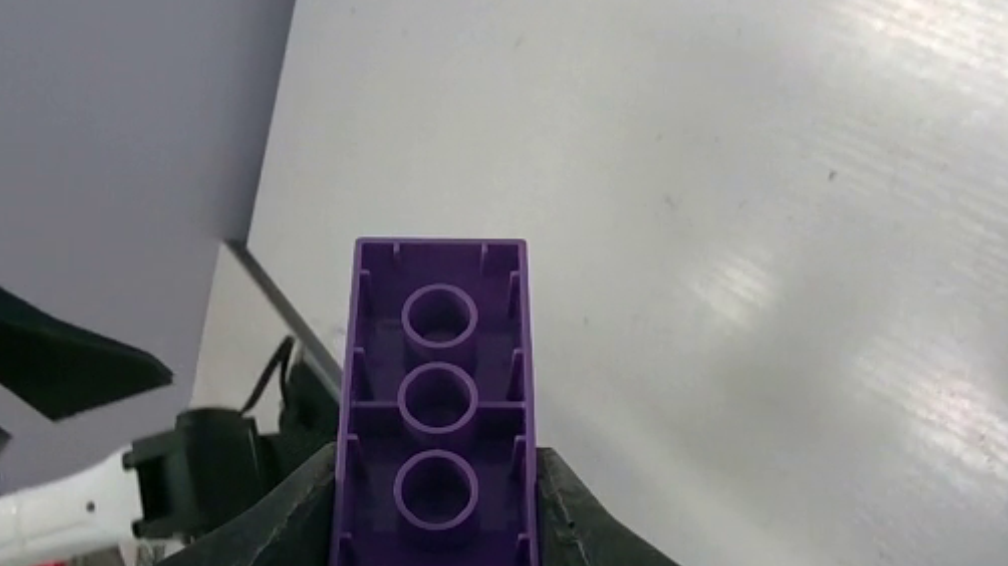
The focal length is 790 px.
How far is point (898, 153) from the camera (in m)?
0.282
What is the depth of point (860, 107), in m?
0.292
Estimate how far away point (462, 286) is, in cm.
14.7
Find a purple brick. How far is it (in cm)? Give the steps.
Pixel: (434, 512)
Opposite edges: (342, 414), (533, 414)
Span in pixels = 533 − 342 = 191 px
Physical span ≈ 3.1 cm
Distance from the camera = focal length × physical span ÷ span in pixels = 790 × 3.1 ÷ 191 = 12.8 cm
